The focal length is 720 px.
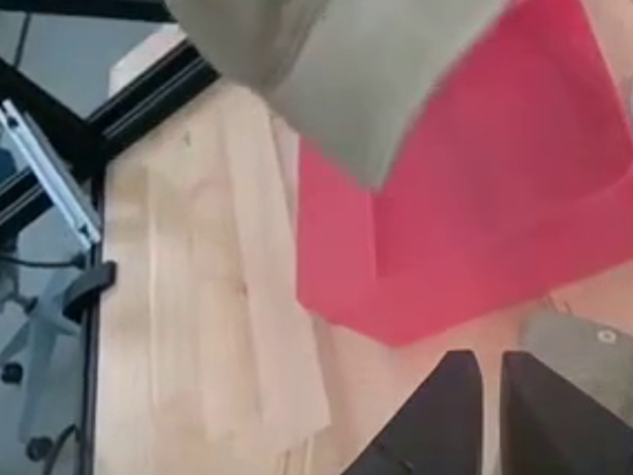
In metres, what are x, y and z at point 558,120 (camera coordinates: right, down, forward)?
(0.148, -0.071, 0.425)

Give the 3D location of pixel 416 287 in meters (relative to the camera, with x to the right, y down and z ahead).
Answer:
(0.051, 0.025, 0.358)

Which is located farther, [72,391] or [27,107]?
[27,107]

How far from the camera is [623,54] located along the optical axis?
42.2 centimetres

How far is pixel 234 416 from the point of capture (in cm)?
46.5

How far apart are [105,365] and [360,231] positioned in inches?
9.82

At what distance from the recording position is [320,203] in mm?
436

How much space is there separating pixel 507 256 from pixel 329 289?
3.83 inches

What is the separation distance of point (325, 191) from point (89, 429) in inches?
10.30

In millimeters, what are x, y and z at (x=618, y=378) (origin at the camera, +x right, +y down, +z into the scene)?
(125, 59, 284)

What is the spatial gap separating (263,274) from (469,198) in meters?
0.162

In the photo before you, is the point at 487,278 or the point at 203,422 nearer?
the point at 487,278

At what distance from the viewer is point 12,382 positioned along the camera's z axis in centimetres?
227.6

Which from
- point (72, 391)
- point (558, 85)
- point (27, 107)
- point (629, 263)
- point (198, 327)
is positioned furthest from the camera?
point (27, 107)

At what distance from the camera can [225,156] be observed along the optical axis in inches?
25.06

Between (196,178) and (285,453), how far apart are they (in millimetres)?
295

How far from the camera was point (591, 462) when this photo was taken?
6.7 cm

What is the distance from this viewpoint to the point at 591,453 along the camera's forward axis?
0.223 feet

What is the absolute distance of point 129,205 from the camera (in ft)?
2.272

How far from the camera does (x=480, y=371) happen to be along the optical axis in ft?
0.305

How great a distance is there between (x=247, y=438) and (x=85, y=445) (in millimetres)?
159

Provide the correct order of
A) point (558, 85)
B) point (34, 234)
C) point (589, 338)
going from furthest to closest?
1. point (34, 234)
2. point (558, 85)
3. point (589, 338)

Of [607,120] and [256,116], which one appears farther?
[256,116]
